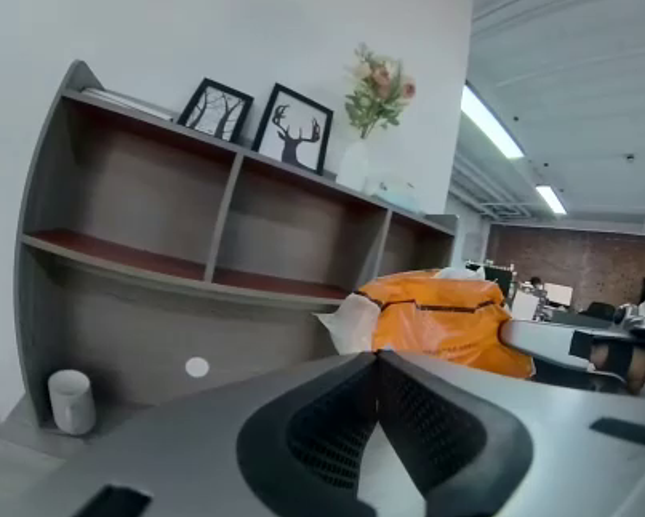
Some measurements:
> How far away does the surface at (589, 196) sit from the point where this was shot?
Estimated at 237.1 cm.
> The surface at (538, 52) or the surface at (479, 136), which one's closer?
The surface at (538, 52), it seems.
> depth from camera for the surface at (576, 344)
It's about 11.1 cm away.
